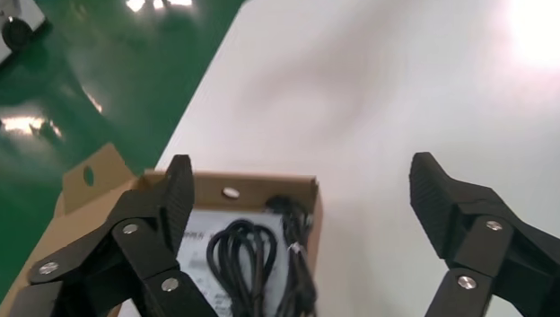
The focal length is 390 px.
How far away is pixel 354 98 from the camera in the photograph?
466 millimetres

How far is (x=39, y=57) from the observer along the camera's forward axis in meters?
2.260

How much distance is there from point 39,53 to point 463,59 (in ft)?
8.207

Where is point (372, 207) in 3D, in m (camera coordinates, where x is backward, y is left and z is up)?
(-0.373, -0.088, -0.047)

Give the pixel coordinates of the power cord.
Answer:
[240, 254]

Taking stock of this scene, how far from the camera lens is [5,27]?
2207 mm

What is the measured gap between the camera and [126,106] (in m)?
1.896

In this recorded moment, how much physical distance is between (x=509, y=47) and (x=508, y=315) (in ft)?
1.111

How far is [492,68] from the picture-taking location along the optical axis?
0.466 m

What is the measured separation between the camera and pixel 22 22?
7.566 ft

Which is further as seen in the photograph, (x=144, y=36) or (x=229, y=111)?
(x=144, y=36)

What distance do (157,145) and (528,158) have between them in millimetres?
1534

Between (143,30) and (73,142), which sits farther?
(143,30)

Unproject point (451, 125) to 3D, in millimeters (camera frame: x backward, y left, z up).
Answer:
(-422, -185, 36)

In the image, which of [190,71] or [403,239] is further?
[190,71]

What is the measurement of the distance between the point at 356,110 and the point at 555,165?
20.2cm

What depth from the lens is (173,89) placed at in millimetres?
1939

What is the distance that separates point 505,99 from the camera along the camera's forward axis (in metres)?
0.434
